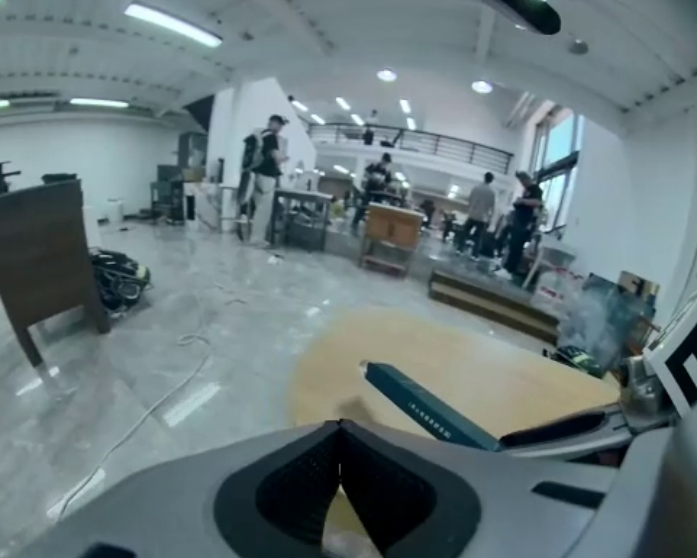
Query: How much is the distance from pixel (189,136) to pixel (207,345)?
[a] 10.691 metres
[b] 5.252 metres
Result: b
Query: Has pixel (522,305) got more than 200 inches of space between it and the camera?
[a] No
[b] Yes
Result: a
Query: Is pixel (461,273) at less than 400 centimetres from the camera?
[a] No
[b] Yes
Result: b
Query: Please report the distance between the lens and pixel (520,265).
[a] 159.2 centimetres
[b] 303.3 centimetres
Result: b
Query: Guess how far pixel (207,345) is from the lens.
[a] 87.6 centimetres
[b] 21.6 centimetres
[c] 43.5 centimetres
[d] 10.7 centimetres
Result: a
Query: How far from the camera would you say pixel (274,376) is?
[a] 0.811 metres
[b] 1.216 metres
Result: a
